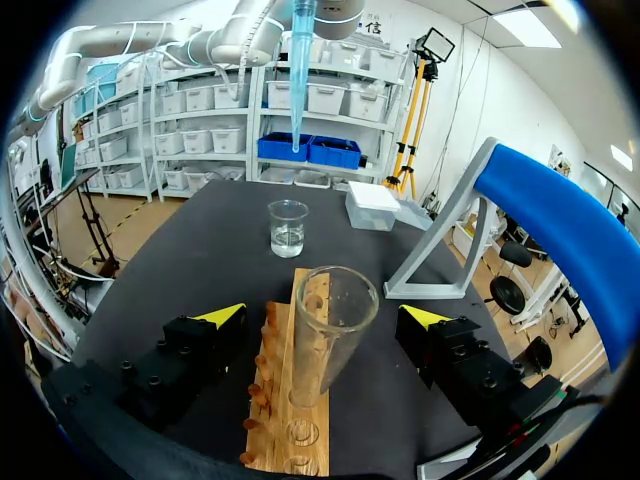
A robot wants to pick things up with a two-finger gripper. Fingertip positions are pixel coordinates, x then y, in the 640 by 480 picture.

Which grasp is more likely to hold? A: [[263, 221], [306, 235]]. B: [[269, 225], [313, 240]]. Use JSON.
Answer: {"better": "A", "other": "finger_hits_object"}

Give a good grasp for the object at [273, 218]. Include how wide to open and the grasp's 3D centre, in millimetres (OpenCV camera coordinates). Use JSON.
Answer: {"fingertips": [[261, 223], [312, 225]], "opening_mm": 87, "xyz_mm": [-63, -15, 353]}

